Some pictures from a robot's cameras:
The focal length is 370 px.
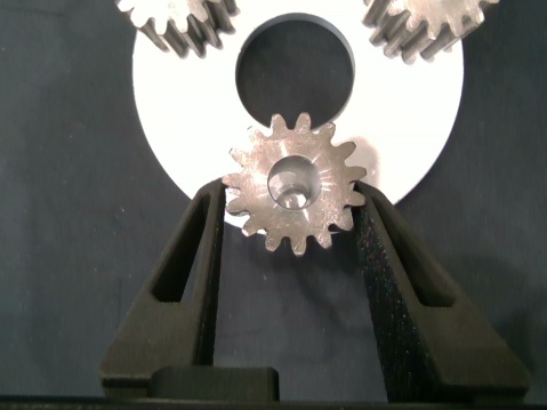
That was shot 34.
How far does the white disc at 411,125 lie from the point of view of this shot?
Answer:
around 15.6 cm
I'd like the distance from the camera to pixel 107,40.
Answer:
around 16.0 cm
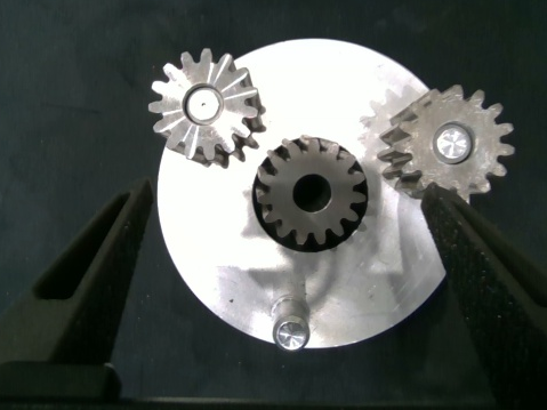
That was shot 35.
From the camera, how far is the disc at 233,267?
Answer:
around 16.5 cm
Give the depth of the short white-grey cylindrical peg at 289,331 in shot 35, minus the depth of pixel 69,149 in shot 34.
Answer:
-2.3 cm
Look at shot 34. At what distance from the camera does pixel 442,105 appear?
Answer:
around 15.6 cm
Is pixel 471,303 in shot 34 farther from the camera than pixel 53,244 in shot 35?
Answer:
no
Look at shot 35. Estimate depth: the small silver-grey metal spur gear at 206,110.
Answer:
around 13.9 cm
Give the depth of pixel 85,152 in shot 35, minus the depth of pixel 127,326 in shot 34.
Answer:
10.3 cm
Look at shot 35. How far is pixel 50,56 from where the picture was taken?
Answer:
around 17.2 cm
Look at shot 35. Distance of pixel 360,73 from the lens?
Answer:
around 16.3 cm
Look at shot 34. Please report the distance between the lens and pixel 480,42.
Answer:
around 16.2 cm
